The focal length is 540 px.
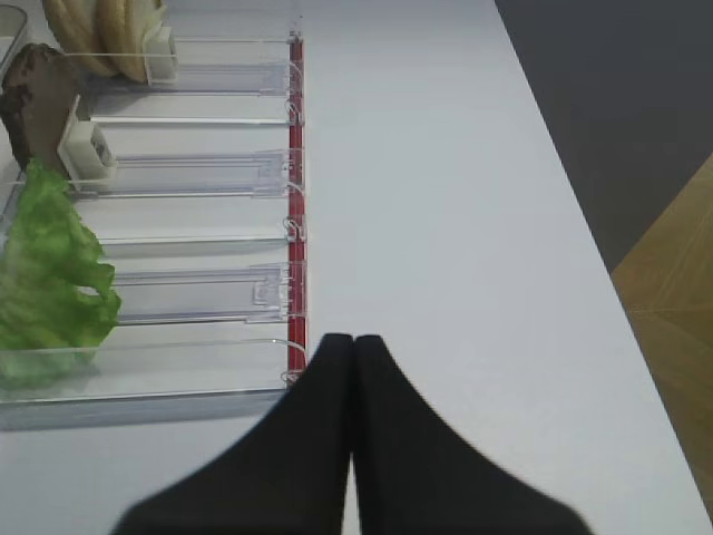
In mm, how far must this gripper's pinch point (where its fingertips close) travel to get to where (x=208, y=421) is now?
190

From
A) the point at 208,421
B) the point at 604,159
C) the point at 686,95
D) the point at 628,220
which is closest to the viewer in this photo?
the point at 208,421

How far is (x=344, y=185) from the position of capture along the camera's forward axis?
39.2cm

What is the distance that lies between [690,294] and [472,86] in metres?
1.120

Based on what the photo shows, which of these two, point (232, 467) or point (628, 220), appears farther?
point (628, 220)

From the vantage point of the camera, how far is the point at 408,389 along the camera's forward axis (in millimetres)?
93

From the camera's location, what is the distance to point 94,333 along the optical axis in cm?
27.3

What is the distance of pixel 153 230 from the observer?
358 mm

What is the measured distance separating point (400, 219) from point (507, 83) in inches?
7.48

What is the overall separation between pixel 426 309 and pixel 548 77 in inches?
19.83

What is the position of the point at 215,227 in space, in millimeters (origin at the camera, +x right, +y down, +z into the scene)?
(-96, -15, 361)

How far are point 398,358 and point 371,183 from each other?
13.9cm

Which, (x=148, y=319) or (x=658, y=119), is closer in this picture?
(x=148, y=319)

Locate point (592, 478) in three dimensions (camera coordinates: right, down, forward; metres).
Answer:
(0.117, 0.115, 0.277)

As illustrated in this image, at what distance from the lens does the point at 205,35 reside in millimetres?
499

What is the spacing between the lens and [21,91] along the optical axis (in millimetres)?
303

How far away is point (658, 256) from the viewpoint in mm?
1327

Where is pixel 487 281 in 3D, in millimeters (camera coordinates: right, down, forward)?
(81, 20, 347)

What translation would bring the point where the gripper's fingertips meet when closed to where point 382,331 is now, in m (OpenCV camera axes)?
(0.014, 0.023, 0.198)

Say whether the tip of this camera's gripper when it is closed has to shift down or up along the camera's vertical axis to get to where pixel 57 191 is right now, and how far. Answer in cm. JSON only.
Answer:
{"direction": "up", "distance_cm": 5.2}

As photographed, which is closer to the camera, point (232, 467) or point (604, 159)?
point (232, 467)

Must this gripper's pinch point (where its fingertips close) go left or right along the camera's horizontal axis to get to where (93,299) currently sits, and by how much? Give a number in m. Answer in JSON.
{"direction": "left", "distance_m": 0.128}

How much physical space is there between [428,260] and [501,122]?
15.9 centimetres

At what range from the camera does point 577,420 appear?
0.295m

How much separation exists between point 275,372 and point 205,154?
0.607 ft

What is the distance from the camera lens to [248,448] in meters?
0.072

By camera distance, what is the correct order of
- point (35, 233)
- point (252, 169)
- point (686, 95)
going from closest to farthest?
point (35, 233) → point (252, 169) → point (686, 95)
